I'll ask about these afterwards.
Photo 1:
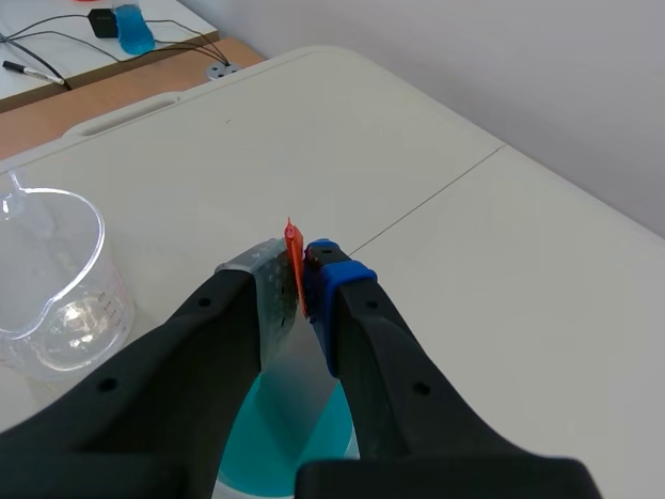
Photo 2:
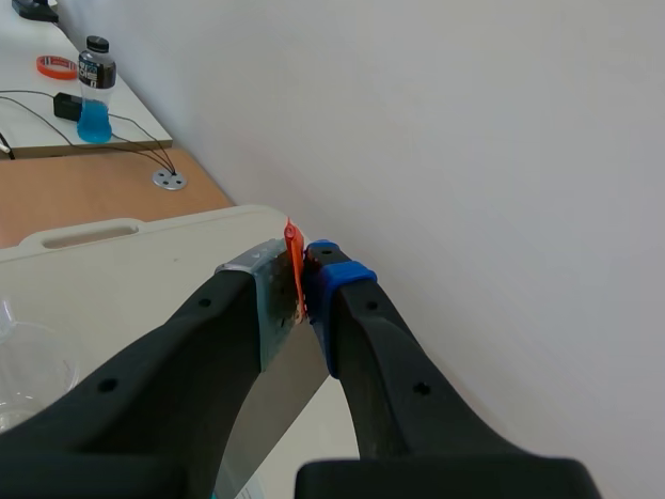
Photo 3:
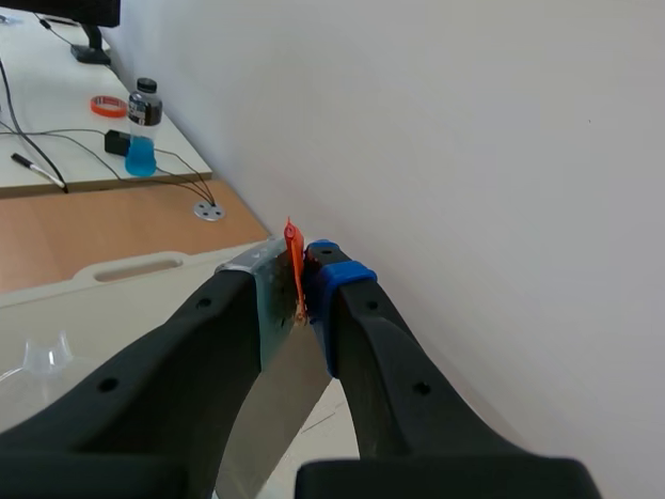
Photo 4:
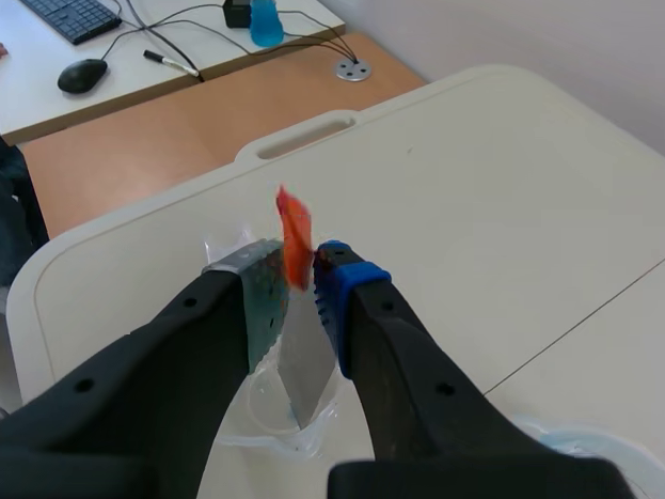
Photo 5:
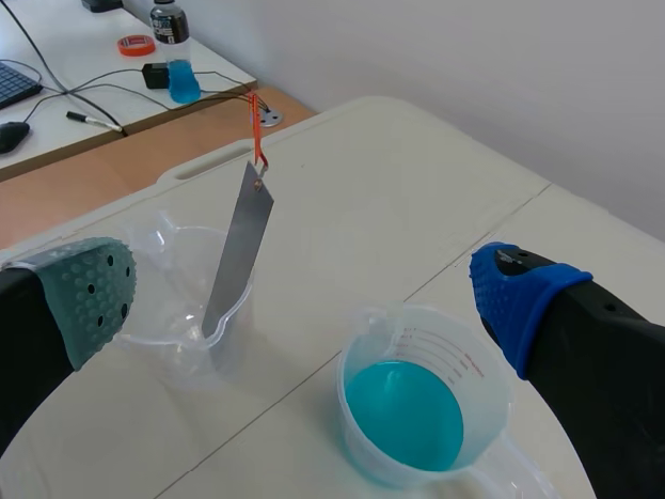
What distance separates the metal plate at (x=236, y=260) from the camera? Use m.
0.250

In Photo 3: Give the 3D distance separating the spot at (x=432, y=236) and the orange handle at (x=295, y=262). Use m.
0.570

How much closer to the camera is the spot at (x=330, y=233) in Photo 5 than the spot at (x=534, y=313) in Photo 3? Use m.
0.170

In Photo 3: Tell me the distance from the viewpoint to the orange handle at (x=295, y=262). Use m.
0.125

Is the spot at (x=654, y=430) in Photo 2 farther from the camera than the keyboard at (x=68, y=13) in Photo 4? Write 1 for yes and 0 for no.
0

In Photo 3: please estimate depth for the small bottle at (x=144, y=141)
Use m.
0.957

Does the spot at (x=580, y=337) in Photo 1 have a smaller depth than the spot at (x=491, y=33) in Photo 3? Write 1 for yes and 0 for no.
1

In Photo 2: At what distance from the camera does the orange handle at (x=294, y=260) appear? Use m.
0.124

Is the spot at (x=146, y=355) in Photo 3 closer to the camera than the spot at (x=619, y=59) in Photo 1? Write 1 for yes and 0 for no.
1

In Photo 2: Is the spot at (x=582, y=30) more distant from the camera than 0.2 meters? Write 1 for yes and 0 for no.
1

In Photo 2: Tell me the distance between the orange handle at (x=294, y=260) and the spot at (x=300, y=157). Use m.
0.692

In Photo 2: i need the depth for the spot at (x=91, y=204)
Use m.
0.811

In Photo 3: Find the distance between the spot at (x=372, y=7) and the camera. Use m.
0.663

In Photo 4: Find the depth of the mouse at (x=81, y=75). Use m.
0.751

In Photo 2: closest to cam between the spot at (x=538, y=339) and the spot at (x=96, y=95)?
spot at (x=538, y=339)

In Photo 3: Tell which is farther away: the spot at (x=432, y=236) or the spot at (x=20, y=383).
spot at (x=432, y=236)

